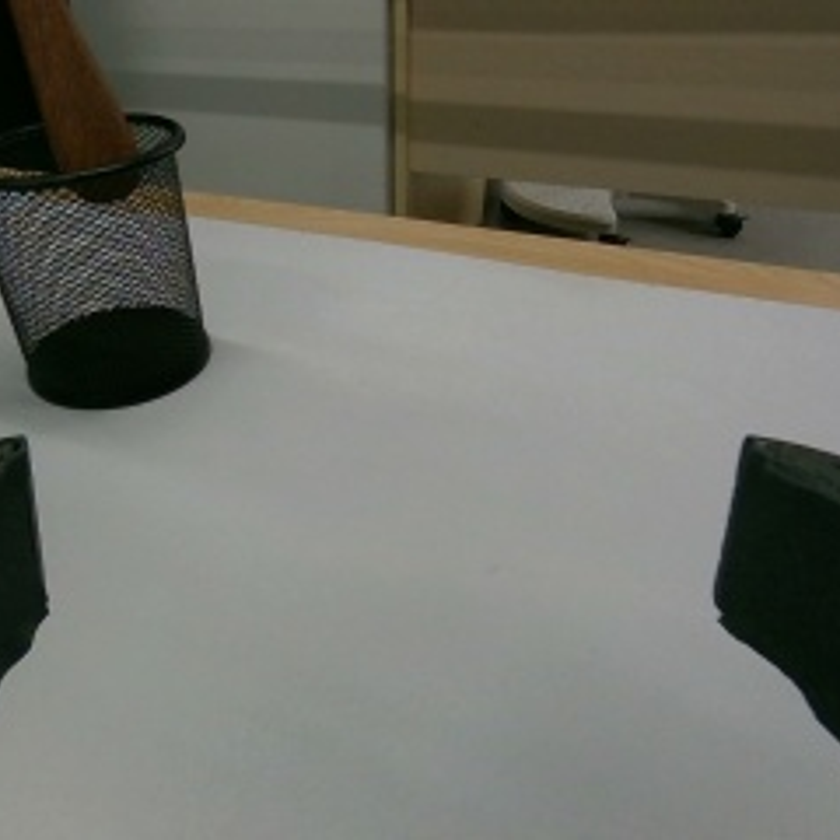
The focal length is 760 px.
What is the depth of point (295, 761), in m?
0.18
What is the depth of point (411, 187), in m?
1.55
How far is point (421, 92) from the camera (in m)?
1.42
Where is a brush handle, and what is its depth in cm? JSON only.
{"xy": [71, 85], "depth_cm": 29.9}
